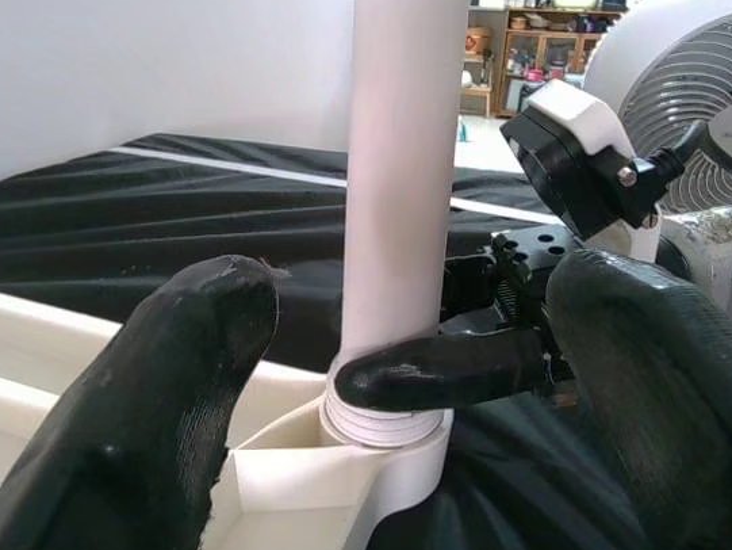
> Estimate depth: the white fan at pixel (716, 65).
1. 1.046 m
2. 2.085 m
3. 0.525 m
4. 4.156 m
3.
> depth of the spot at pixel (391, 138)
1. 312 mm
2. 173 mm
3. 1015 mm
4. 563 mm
2.
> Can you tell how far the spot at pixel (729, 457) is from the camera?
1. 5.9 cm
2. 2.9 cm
1.
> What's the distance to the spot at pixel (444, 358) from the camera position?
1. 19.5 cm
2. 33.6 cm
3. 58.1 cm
1.
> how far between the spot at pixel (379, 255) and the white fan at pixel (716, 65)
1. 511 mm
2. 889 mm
1.
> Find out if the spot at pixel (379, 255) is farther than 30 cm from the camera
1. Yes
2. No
2.
